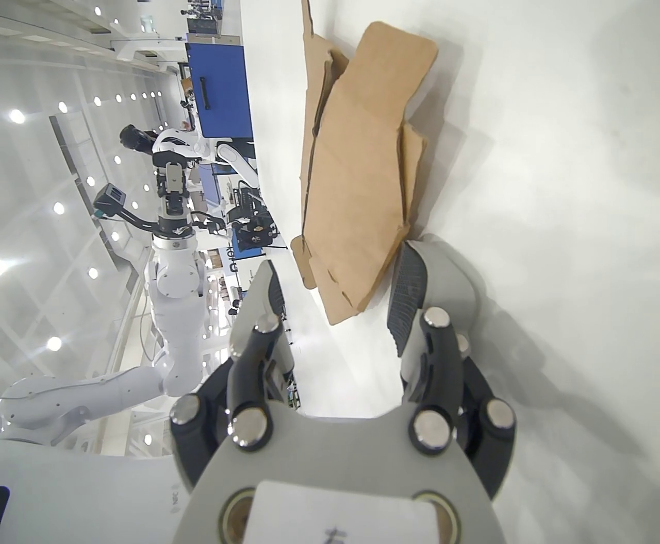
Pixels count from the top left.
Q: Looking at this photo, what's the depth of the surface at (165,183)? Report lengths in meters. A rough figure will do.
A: Somewhere near 0.40 m.
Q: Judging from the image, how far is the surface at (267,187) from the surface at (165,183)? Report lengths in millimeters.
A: Just about 181 mm.
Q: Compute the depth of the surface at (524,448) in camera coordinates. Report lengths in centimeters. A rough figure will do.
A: 8 cm from the camera.
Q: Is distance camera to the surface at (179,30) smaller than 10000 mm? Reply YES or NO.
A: YES
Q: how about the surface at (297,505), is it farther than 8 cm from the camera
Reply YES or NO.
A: NO
